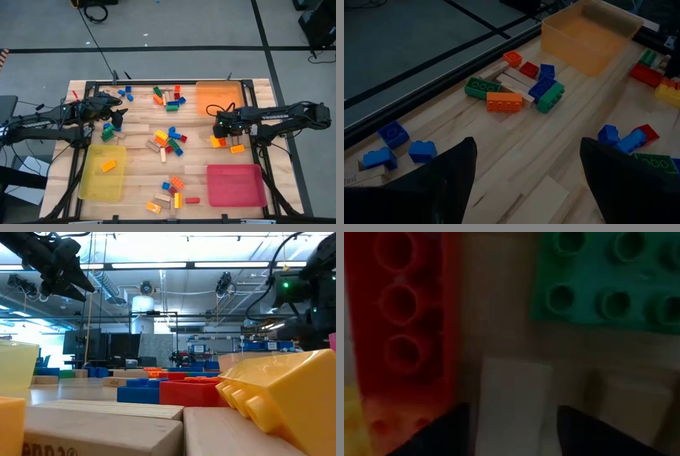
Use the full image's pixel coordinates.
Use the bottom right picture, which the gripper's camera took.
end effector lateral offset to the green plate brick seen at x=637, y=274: 3.3 centimeters right
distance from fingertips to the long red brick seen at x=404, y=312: 5.6 centimeters
